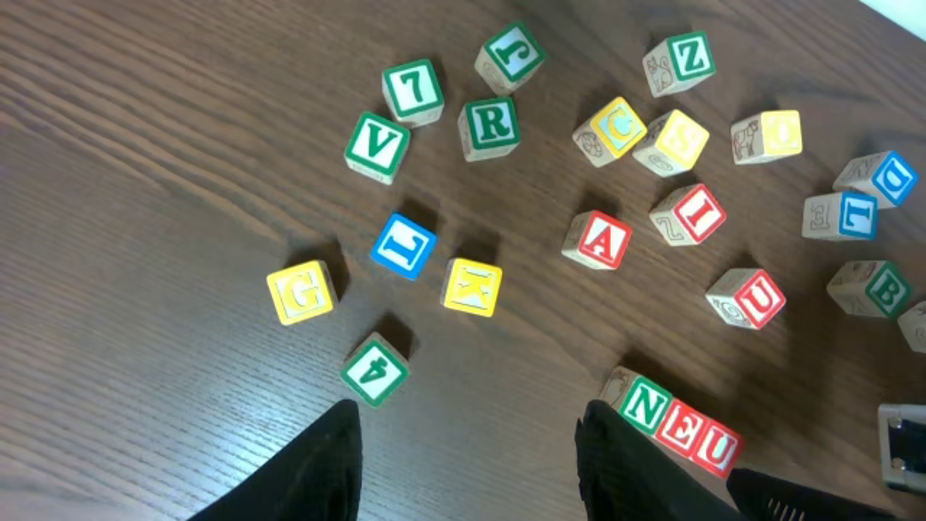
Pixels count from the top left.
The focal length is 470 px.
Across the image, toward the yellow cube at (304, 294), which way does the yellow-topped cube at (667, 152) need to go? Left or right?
Left

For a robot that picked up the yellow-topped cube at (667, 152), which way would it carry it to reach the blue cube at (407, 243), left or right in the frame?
Left

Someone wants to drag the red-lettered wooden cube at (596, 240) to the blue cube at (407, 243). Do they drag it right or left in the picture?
Left

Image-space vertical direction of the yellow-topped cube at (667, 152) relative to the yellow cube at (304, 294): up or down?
Up

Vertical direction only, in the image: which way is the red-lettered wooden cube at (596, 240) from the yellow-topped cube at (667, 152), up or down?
Down

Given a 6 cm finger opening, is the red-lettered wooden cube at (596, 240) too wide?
No

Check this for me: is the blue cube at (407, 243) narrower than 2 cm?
No

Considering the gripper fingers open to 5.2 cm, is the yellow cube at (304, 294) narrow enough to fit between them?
Yes

